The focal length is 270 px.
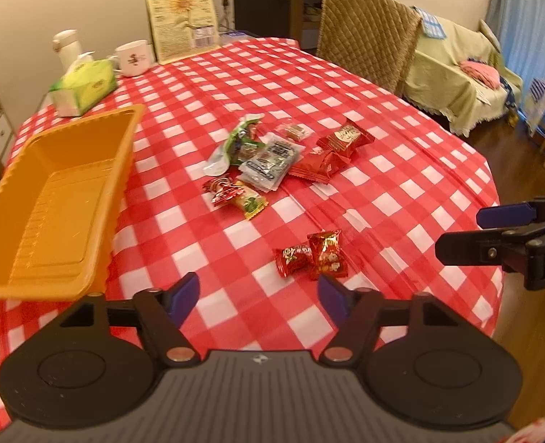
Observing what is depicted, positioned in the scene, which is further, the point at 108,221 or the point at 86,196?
the point at 86,196

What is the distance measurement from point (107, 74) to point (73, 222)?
39.7 cm

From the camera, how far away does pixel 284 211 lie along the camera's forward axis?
274 millimetres

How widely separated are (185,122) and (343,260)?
311 millimetres

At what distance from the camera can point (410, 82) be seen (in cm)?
165.5

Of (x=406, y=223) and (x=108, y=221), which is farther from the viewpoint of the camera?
(x=406, y=223)

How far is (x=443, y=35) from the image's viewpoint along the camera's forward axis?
60.68 inches

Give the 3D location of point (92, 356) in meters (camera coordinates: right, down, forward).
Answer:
(-0.044, 0.034, 0.049)

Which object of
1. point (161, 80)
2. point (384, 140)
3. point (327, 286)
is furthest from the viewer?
point (161, 80)

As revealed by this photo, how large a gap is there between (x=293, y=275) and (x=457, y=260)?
0.457 ft

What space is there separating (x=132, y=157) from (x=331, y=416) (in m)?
0.363

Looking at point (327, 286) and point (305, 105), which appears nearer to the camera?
point (327, 286)

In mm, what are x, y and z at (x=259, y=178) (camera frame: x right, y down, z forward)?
(-13, -45, 279)

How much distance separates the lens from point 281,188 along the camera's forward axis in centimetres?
29.4

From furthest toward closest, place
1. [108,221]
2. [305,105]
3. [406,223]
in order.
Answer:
[305,105], [406,223], [108,221]

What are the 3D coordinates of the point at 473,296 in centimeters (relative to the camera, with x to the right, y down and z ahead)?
(20.8, 7.9, 21.1)

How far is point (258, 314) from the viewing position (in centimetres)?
20.8

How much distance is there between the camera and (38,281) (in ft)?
0.669

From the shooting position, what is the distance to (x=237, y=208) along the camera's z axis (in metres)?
0.277

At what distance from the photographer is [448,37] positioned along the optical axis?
1.664 m

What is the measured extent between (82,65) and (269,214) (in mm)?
534

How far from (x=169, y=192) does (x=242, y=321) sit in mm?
169

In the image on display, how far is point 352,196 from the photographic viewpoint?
291mm
